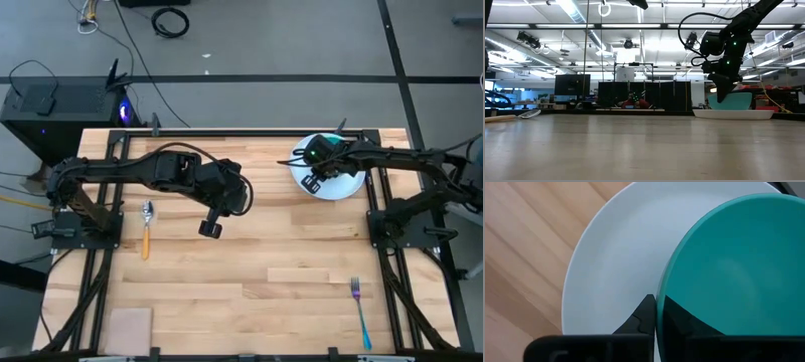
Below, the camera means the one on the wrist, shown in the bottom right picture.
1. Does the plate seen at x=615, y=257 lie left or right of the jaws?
left
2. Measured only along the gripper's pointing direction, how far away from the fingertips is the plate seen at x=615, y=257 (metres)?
0.057 metres
